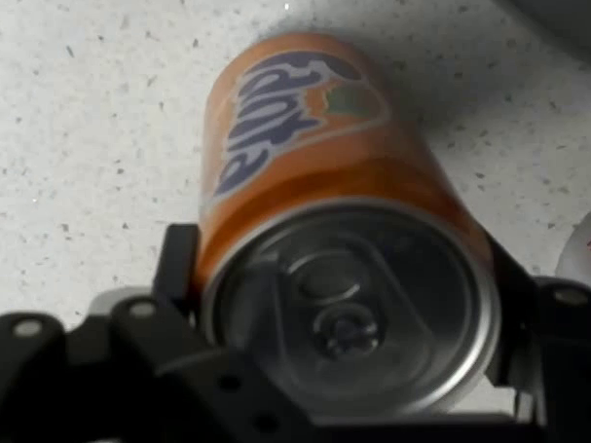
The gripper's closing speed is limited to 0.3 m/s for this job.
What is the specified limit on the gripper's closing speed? 0.3 m/s
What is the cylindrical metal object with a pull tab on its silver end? A Fanta can
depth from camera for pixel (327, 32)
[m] ~0.214 meters
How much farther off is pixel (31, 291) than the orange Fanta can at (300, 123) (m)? ~0.100 meters
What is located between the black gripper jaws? The orange beverage can
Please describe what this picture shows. An orange Fanta can lies between the black jaws of a gripper, above a pale speckled surface.
